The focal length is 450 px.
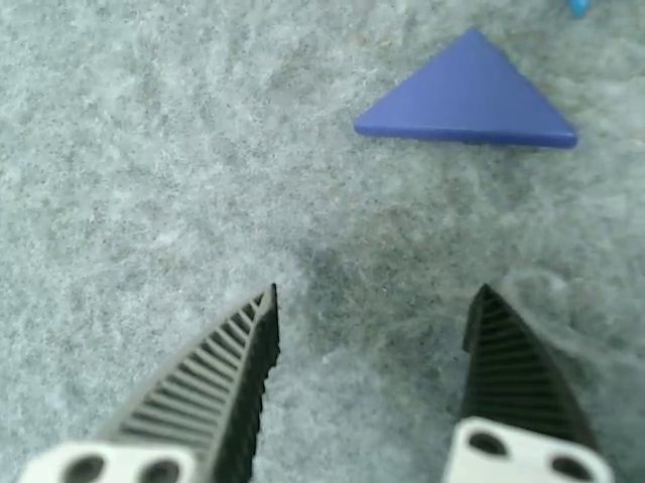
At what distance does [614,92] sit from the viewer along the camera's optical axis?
12.6 centimetres

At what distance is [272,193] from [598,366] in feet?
0.351

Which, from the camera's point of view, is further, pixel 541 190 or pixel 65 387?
pixel 65 387

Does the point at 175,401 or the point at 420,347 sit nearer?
the point at 175,401

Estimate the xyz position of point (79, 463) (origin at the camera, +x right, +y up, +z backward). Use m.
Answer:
(-0.038, -0.034, -0.071)

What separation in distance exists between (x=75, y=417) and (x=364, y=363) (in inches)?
4.34

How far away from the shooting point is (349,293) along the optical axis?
141 millimetres

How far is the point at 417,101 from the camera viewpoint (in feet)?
0.440

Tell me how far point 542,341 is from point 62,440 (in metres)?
0.167

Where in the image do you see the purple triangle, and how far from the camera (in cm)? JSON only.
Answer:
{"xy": [468, 96], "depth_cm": 13.0}

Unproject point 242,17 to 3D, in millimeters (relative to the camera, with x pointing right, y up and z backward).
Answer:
(-28, 82, -165)

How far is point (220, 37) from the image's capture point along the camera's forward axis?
0.549ft

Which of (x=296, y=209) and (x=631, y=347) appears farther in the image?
(x=296, y=209)

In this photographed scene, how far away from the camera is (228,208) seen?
15.8 centimetres

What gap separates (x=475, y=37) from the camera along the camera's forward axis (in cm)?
13.1

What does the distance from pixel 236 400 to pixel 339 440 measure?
0.197 feet

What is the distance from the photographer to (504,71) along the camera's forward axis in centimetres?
12.7

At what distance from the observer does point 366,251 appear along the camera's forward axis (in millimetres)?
141
